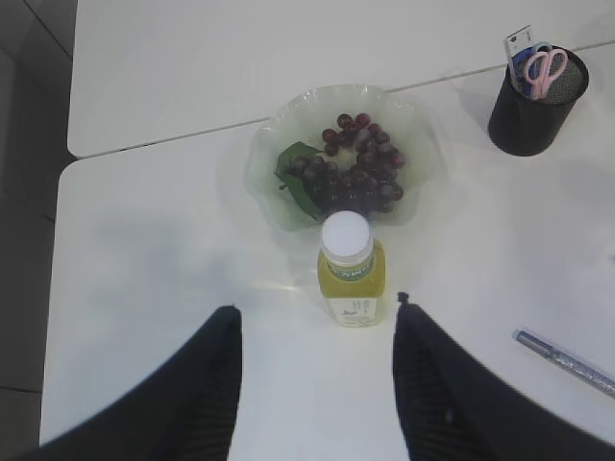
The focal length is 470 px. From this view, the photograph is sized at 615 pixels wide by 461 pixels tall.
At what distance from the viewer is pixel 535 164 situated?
58.2 centimetres

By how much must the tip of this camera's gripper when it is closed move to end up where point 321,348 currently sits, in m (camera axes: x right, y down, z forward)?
(0.012, 0.115, 0.403)

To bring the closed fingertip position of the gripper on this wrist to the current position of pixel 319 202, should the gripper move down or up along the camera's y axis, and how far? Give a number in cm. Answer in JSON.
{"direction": "up", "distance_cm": 4.7}

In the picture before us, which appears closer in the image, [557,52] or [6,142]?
[557,52]

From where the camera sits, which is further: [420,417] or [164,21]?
[164,21]

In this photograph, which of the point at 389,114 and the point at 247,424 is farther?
the point at 389,114

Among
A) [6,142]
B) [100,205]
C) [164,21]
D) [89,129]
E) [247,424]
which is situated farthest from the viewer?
[6,142]

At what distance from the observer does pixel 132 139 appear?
27.28 inches

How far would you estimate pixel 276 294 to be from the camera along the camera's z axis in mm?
558

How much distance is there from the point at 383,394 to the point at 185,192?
1.173 feet

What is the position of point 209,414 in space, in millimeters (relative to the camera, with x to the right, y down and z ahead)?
(-19, 37, 89)

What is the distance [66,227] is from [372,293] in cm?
44.9

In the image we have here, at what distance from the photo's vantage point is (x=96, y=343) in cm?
56.6

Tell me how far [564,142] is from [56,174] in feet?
3.988

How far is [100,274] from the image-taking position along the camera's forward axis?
605 mm

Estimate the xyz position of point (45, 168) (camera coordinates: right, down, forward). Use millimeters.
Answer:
(-687, -123, 1247)

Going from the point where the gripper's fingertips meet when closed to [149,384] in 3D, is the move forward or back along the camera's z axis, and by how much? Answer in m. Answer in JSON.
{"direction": "back", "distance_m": 0.039}

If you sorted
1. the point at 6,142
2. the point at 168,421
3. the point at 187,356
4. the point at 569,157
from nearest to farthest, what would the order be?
the point at 168,421 → the point at 187,356 → the point at 569,157 → the point at 6,142

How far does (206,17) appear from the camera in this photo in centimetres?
78.2

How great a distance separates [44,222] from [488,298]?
108.9 cm

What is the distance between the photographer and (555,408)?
0.465 meters

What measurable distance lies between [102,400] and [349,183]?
369 millimetres

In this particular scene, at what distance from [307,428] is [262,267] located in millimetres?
186

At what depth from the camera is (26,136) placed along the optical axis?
46.97 inches

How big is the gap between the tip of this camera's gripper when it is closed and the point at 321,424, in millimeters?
413

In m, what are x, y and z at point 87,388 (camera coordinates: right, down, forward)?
(-0.252, 0.197, 0.544)

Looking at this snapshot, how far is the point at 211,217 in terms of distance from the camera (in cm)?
61.7
